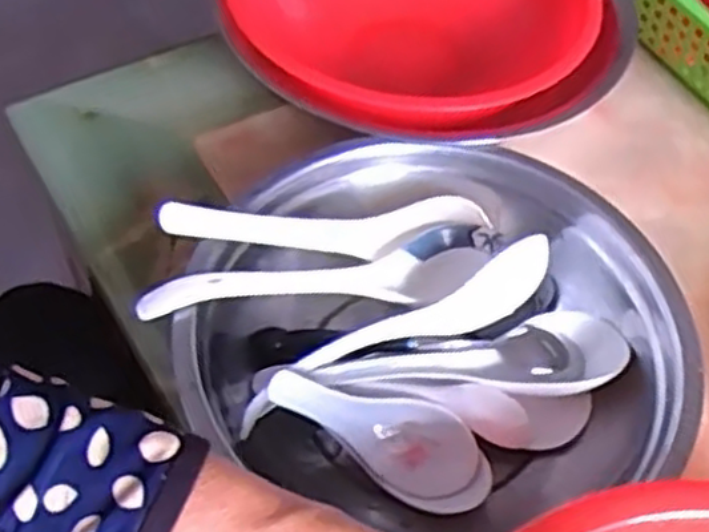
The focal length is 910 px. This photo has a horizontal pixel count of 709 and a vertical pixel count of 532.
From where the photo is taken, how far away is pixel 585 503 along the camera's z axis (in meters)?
0.390

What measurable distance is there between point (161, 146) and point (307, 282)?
194 mm

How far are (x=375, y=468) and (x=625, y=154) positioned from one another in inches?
12.32

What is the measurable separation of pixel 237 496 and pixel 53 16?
4.717ft

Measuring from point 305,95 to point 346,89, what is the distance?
0.084 feet

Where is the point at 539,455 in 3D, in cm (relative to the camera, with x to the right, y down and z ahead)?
(10.1, 10.3, 49.7)

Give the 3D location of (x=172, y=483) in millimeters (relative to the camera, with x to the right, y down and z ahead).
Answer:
(-65, 78, 326)

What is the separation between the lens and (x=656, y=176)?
64.2 cm

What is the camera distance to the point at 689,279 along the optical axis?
58.4 cm

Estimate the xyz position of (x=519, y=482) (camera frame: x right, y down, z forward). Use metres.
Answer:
(0.089, 0.116, 0.489)

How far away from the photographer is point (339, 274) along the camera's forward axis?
0.509 m

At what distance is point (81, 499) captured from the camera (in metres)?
0.321

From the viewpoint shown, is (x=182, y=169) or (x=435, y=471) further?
(x=182, y=169)

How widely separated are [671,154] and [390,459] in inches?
13.04

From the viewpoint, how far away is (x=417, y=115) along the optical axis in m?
0.567

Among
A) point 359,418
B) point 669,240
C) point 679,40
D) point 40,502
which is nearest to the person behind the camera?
point 40,502

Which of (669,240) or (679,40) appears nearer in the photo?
(669,240)

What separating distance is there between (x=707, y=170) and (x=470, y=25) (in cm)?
20.0

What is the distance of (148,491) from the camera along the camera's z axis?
323 millimetres

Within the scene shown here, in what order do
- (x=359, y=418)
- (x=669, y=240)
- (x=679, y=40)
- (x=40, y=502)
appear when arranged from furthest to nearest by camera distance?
1. (x=679, y=40)
2. (x=669, y=240)
3. (x=359, y=418)
4. (x=40, y=502)

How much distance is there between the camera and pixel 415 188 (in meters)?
0.552

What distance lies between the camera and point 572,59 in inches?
22.59

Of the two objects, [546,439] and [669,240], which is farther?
[669,240]
